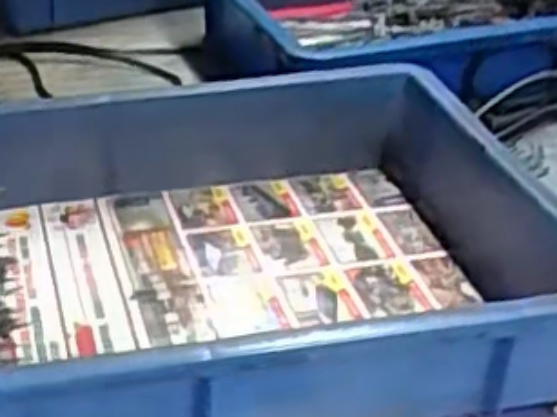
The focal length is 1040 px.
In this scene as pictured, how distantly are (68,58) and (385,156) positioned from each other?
1.058 feet

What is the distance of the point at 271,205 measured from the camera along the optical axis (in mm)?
725

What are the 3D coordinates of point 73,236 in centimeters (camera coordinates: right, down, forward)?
(-13.4, 1.8, 66.6)

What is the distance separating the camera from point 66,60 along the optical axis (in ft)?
3.033

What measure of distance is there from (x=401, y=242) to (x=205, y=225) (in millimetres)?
128

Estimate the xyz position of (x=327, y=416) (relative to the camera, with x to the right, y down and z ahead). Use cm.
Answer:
(2.4, 10.2, 50.7)

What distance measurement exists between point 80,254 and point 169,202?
0.080 meters

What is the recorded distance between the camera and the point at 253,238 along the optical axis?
68.1 centimetres

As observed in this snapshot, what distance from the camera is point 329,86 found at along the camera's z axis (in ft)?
2.429

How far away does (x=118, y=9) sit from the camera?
3.326 ft

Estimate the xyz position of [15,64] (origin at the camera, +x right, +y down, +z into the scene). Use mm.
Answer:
(-234, -129, 912)

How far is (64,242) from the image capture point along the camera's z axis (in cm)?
66.5

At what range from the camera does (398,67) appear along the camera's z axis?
2.486ft

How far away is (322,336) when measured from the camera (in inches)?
18.29

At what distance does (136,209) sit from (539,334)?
12.14 inches

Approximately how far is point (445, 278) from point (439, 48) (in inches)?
8.98

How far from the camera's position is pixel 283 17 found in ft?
3.470
